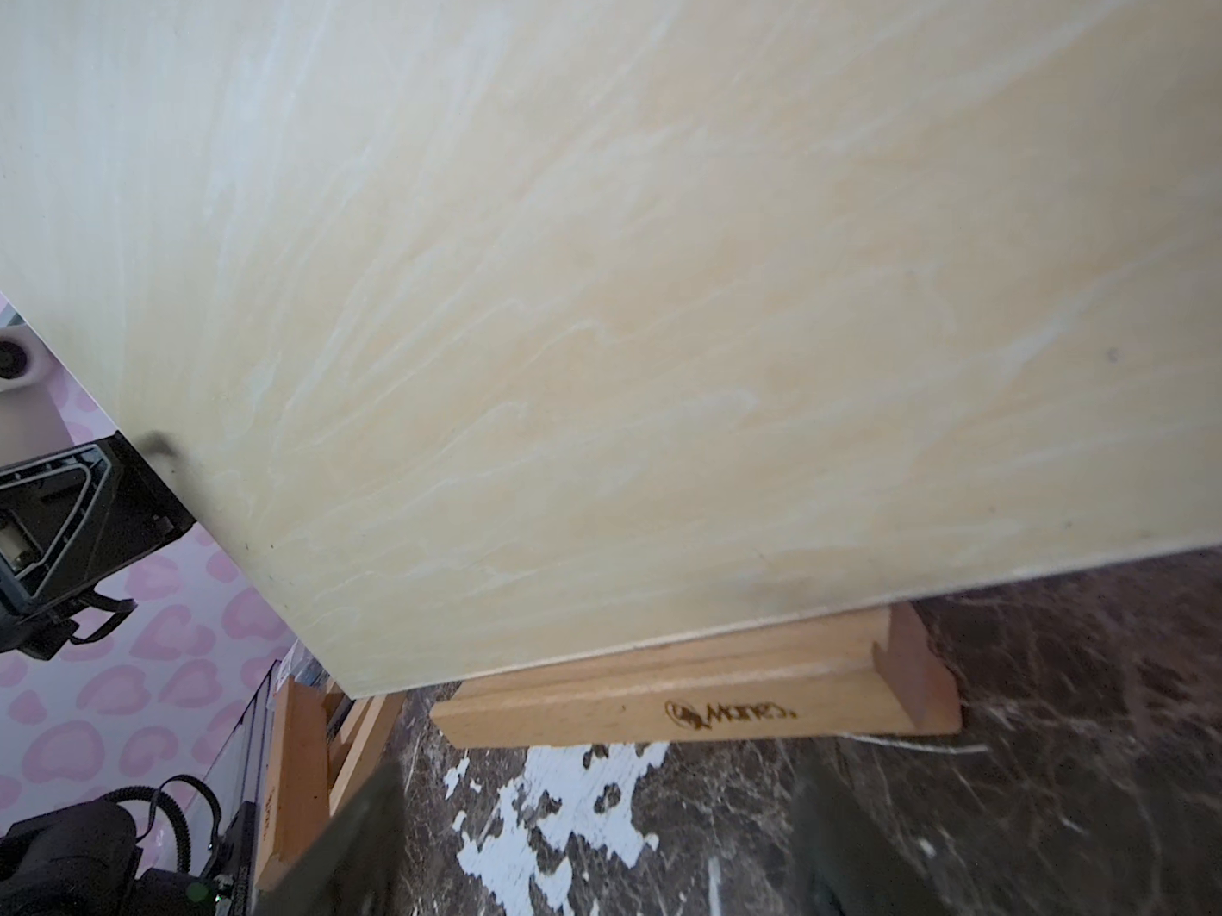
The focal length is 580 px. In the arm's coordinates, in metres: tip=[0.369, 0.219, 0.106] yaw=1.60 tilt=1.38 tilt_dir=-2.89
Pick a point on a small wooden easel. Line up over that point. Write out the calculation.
Small wooden easel: pixel (842, 673)
Spot straight below the gripper: (931, 848)
Error right in the image: about 0.019 m, ignoring height (the point only appears left of the landing spot because of the viewpoint)
Error up in the image: about 0.017 m
Image right, in the arm's axes = (cos(yaw), sin(yaw)) = (cos(1.60), sin(1.60)) = (-0.029, 1.000)
Image up, in the arm's axes = (-sin(yaw), cos(yaw)) = (-1.000, -0.029)
Move = error right * image right + error up * image up = 0.019 * (-0.029, 1.000) + 0.017 * (-1.000, -0.029) = (-0.018, 0.019) m
Goal = tip + move = (0.369, 0.219) + (-0.018, 0.019) = (0.351, 0.238) m
Distance to move = sqrt((-0.018)^2 + 0.019^2) = 0.026 m
Lined up already (within 0.02 m)? 0.026 >= 0.02, so no
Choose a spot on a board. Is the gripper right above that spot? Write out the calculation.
Board: pixel (635, 264)
Spot straight below the gripper: (931, 848)
Error right in the image: about 0.036 m, ignoring height (the point only appears left of the landing spot because of the viewpoint)
Error up in the image: about 0.062 m
Image right, in the arm's axes = (cos(yaw), sin(yaw)) = (cos(1.60), sin(1.60)) = (-0.029, 1.000)
Image up, in the arm's axes = (-sin(yaw), cos(yaw)) = (-1.000, -0.029)
Move = error right * image right + error up * image up = 0.036 * (-0.029, 1.000) + 0.062 * (-1.000, -0.029) = (-0.063, 0.034) m
Goal = tip + move = (0.369, 0.219) + (-0.063, 0.034) = (0.306, 0.253) m
Distance to move = sqrt((-0.063)^2 + 0.034^2) = 0.072 m
Lined up (within 0.02 m)? 0.072 >= 0.02, so no
